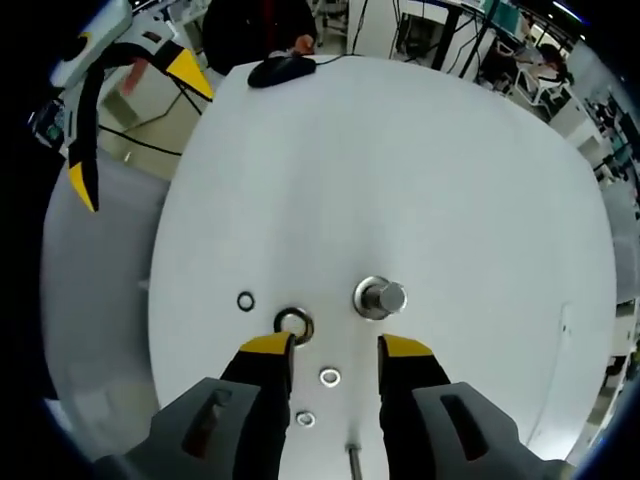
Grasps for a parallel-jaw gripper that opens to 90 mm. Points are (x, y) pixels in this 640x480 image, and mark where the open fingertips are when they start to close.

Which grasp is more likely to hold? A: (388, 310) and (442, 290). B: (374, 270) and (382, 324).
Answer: B

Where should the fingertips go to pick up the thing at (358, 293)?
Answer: [[346, 307], [413, 289]]

